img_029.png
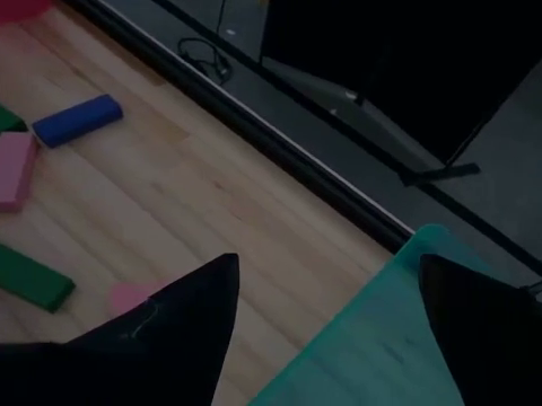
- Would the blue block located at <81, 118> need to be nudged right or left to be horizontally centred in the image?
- Right
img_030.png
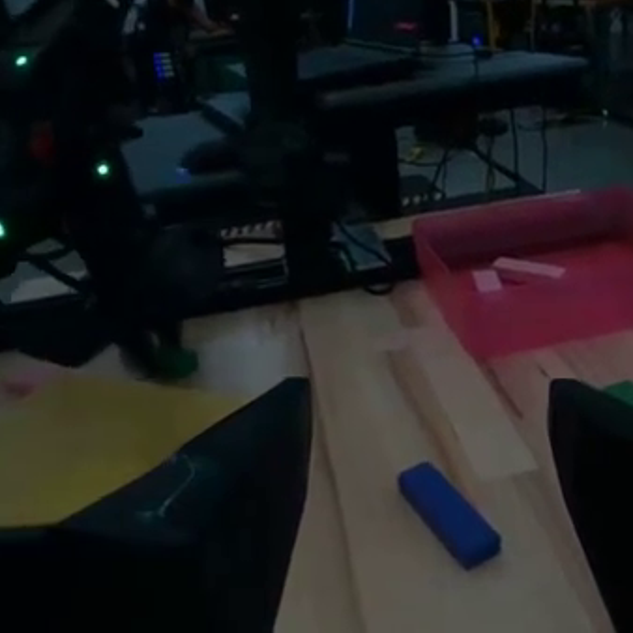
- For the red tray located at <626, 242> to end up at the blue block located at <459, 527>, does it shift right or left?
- Left
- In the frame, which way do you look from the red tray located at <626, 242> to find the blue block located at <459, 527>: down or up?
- Down
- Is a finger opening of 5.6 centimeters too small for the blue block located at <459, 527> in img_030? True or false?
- False
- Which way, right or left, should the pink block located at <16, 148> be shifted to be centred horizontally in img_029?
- Right
